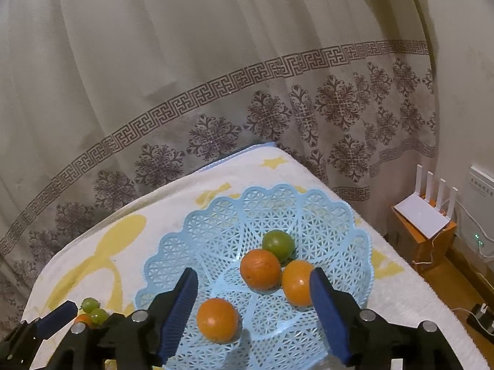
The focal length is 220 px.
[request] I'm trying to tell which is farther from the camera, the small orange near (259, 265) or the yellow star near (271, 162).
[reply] The yellow star.
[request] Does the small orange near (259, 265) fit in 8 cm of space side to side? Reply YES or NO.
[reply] YES.
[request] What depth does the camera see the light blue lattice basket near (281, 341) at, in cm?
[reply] 16.5 cm.
